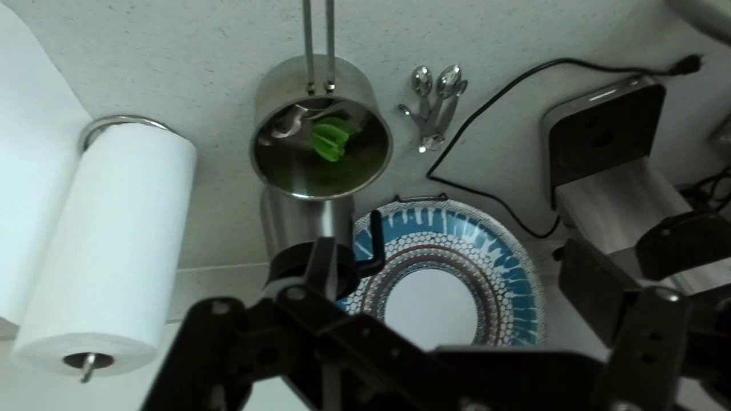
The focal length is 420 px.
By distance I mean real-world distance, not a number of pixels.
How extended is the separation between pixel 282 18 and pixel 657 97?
0.540 m

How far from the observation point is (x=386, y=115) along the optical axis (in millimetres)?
597

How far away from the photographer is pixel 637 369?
0.266 ft

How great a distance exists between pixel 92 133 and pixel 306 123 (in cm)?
26.9

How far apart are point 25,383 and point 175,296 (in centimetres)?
25.0

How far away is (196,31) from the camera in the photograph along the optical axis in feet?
1.518

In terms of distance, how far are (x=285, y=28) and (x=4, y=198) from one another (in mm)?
352

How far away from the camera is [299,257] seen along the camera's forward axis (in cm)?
56.6

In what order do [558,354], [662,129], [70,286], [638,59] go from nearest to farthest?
[558,354] < [70,286] < [638,59] < [662,129]

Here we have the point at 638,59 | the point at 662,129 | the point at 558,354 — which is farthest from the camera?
the point at 662,129

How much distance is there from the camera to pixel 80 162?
51.4cm

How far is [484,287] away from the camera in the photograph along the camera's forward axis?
757 millimetres

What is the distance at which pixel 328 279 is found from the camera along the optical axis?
130 millimetres

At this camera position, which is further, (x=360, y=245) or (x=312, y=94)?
(x=360, y=245)

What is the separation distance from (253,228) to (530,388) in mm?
698

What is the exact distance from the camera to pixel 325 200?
1.831 feet

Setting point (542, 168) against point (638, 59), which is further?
point (542, 168)

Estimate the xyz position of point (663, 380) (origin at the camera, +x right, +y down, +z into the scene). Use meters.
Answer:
(0.055, 0.032, 0.078)

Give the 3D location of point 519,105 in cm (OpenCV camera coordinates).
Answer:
(22.5, -15.1, 62.2)

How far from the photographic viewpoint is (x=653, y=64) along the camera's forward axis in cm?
60.0

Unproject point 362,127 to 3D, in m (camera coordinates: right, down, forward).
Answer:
(-0.007, -0.108, 0.563)

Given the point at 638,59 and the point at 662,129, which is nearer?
the point at 638,59

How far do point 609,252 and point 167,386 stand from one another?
68.6cm
